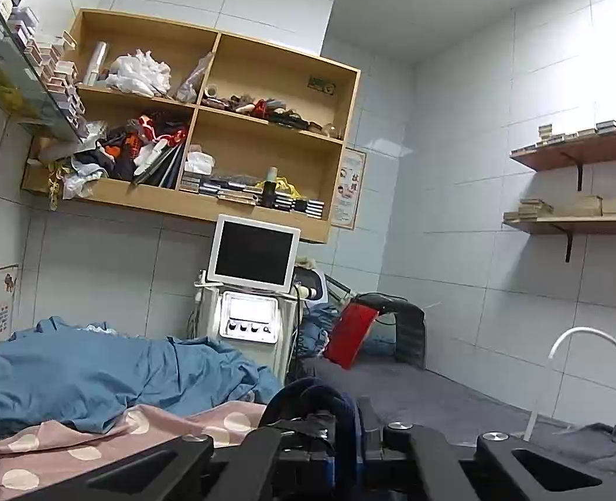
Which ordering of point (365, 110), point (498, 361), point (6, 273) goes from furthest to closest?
point (365, 110), point (498, 361), point (6, 273)

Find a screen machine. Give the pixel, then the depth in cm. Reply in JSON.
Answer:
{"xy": [254, 291], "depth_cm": 178.3}

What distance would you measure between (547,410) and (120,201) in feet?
6.363

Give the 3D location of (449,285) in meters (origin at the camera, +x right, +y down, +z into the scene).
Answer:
(0.747, 0.179, 2.219)

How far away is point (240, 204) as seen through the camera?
1.858 m

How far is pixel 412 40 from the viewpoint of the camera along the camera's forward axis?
280.7cm

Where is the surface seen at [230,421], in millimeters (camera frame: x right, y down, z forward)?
(-196, 412, 995)

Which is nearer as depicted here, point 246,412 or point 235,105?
point 246,412

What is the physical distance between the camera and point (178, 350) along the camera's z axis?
118.1 centimetres

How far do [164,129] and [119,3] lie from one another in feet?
2.750

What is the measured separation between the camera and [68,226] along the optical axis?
1.785 m

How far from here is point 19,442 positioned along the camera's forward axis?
622 mm

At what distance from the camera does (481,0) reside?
2185mm

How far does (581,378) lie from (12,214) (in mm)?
2341

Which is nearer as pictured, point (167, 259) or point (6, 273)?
point (6, 273)

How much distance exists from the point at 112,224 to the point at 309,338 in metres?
1.095

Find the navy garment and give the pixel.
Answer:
(312,394)

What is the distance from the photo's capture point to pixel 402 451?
8.7cm

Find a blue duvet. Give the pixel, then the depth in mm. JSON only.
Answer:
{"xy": [95, 367], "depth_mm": 880}

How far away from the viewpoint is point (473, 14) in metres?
2.345
